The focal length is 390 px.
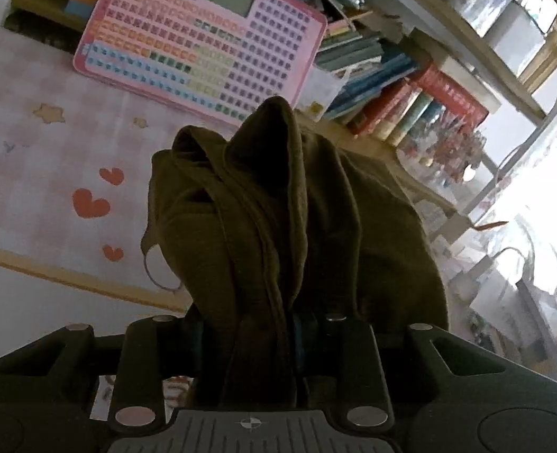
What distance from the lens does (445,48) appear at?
2.060 feet

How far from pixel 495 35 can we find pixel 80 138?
0.616 meters

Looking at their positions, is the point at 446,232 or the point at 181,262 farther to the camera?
the point at 446,232

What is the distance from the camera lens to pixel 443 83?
674 millimetres

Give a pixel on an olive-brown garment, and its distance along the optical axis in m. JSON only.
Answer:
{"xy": [283, 222], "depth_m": 0.128}

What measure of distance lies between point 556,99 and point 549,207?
0.917m

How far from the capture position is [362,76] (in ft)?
2.083

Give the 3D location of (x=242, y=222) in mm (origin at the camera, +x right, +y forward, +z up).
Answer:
(-11, 125, 1)

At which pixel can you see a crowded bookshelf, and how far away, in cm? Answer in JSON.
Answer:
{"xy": [410, 89], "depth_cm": 66.0}

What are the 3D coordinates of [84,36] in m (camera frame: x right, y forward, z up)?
(-0.231, 0.396, 0.228)

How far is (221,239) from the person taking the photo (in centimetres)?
12.4

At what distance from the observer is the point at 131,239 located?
11.85 inches

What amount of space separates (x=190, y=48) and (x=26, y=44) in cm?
21.8

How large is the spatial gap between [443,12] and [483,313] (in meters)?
0.446

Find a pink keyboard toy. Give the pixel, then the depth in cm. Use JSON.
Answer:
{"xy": [198, 47], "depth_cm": 46.8}

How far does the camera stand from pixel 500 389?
65 millimetres

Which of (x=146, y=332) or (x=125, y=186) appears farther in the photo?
(x=125, y=186)

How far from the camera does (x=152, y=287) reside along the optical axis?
28.3cm

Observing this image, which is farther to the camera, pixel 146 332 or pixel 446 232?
pixel 446 232

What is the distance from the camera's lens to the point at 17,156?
28.0cm
